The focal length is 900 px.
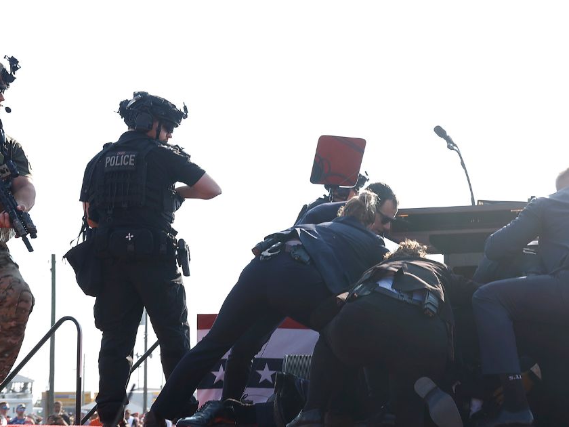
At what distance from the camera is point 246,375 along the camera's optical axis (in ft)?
18.0

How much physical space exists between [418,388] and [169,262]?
6.19 feet

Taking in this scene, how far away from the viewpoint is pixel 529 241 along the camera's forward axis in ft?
15.1

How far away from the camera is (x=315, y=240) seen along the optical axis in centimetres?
482

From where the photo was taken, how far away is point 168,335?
17.6 ft

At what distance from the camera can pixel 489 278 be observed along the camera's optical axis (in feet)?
15.6

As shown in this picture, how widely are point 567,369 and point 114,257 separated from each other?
2615 mm

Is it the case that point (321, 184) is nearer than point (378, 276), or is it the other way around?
point (378, 276)

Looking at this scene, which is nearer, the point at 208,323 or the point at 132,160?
the point at 132,160

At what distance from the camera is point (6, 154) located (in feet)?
17.4

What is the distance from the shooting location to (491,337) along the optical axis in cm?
429

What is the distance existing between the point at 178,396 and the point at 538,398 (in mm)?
1917

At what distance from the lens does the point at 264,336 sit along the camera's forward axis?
5474 millimetres

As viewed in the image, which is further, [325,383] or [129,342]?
[129,342]

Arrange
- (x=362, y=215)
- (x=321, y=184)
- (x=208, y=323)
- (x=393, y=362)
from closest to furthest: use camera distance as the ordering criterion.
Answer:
1. (x=393, y=362)
2. (x=362, y=215)
3. (x=321, y=184)
4. (x=208, y=323)

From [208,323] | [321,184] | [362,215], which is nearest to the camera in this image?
[362,215]

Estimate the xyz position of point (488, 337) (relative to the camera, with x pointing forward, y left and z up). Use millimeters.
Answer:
(4298, -977, -594)

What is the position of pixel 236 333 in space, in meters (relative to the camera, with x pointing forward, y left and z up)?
(4.97, 0.27, -0.66)

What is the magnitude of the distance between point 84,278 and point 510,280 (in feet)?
8.19

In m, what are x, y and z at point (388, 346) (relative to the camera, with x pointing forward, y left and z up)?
(4.21, -0.49, -0.62)

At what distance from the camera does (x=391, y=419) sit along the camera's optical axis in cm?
444

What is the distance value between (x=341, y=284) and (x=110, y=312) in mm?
1494

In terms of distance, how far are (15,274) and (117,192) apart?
756 millimetres
